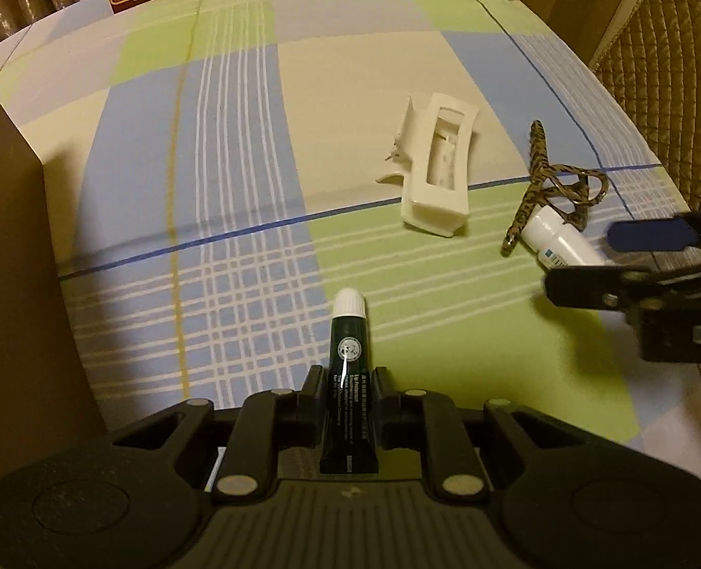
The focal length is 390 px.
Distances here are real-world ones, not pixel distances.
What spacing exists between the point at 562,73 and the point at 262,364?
350mm

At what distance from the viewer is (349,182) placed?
21.2cm

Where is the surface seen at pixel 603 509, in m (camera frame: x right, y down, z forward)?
(0.042, 0.038, 0.046)

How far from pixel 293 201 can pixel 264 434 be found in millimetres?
150

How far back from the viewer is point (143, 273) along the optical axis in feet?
0.605

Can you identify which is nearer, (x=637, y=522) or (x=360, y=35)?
(x=637, y=522)

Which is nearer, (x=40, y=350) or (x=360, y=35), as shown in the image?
(x=40, y=350)

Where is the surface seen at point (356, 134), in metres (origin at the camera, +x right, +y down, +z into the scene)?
(0.004, -0.093, 0.227)

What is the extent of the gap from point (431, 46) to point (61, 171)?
306 mm

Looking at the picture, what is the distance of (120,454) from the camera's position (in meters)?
0.062

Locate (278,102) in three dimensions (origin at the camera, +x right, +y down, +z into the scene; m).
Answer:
(-0.049, -0.123, 0.236)

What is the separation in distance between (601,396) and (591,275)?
0.278 ft

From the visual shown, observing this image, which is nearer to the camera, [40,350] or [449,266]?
[40,350]

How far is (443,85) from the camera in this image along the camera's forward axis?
0.832 ft

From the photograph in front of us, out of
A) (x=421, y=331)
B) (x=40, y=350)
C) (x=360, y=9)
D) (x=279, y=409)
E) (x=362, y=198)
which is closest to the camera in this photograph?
(x=279, y=409)

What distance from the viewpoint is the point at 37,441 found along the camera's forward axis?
0.297 feet

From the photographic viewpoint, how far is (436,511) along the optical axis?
0.054 m

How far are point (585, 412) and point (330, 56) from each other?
295 mm

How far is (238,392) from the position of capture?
16.5 cm

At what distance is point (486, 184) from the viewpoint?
21.9 cm

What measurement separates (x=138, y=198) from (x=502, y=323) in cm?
21.7

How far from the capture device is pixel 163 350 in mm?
170

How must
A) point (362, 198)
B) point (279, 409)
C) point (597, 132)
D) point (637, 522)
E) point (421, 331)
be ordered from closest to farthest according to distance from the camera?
point (637, 522), point (279, 409), point (421, 331), point (362, 198), point (597, 132)
